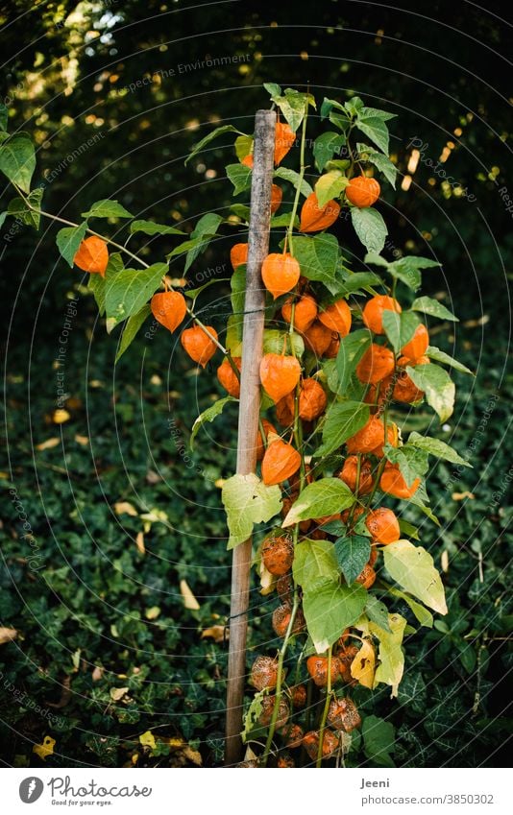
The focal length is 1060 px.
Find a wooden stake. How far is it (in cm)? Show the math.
Pixel: (249, 413)
Edge pixels: (230, 763), (263, 110)
Span in the image = √((263 - 230)² + (763 - 110)²) = 654 px
Real span ≈ 85.0 cm
Distance from the camera = focal length · real span / span in the image = 1060 · 85.0 / 654 = 137.8 cm
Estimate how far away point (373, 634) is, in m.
1.363
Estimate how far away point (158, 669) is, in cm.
182.6
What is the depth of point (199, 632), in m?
1.941
